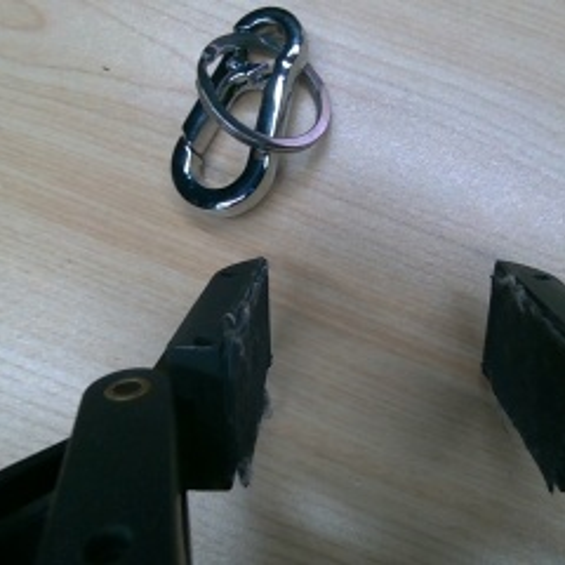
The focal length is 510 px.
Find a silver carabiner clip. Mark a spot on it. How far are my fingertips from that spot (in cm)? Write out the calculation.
Where the fingertips would meet: at (378, 312), depth ≈ 11.2 cm
Silver carabiner clip: at (267, 34), depth ≈ 11.5 cm
Forward = object depth − fingertip depth = 11.5 − 11.2 = 0.3 cm
Right of the fingertips ≈ -2.5 cm
Down from the fingertips ≈ -6.3 cm
Distance = √(forward² + right² + down²) = √(0.3² + (-2.5)² + (-6.3)²) = 6.8 cm
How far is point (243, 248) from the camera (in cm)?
11.4
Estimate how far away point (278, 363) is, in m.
0.110
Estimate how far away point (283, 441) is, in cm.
10.8
